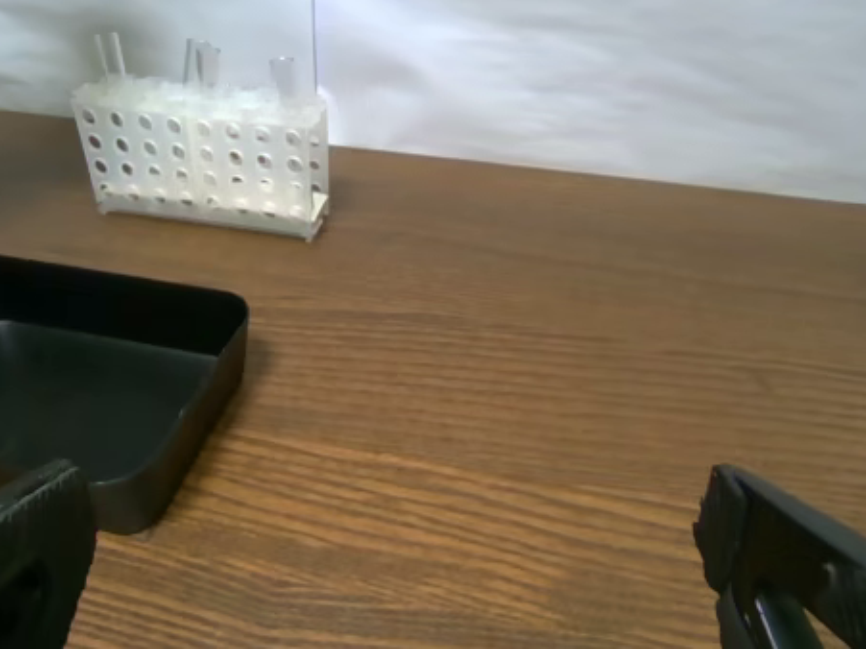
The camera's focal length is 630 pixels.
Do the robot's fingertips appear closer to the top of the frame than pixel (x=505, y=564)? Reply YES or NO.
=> YES.
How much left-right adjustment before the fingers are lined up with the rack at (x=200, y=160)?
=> 16.2 cm left or so.
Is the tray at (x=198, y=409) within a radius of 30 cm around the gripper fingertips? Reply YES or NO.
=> YES.
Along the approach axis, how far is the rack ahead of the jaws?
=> Something like 34.9 cm.
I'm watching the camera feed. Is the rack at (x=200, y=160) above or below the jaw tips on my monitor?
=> In the photo, the rack at (x=200, y=160) is above the jaw tips.
